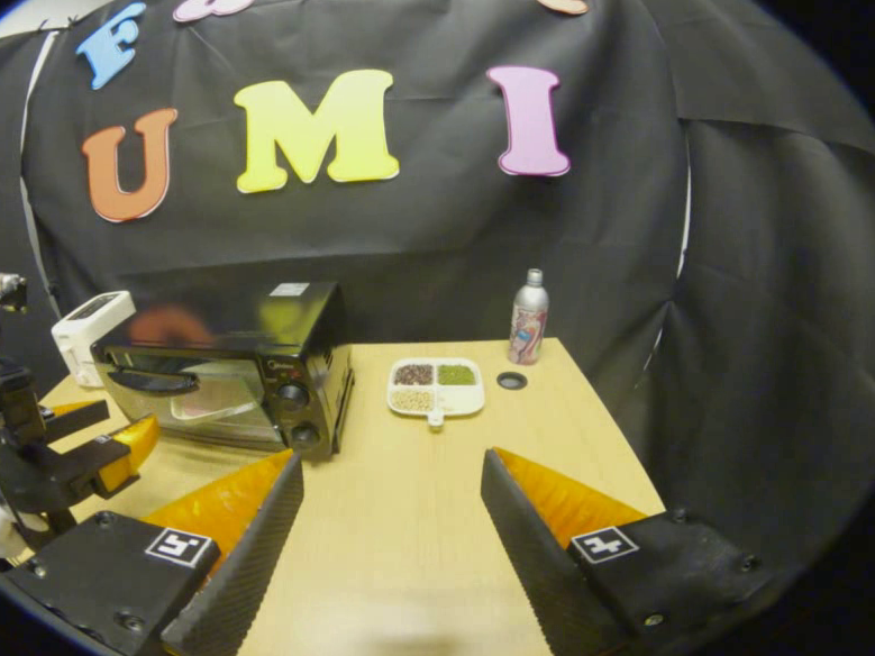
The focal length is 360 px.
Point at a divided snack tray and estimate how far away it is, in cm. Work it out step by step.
Pixel: (435, 384)
Edges: (386, 392), (483, 392)
Apparent size = 483 − 386 = 97 px
Actual size ≈ 15.9 cm
Distance = focal length × actual size / apparent size = 360 × 15.9 / 97 = 59.0 cm
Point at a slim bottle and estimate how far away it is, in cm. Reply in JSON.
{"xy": [530, 302], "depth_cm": 61.1}
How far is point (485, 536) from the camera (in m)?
0.320
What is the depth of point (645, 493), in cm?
31.9
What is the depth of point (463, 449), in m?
0.462
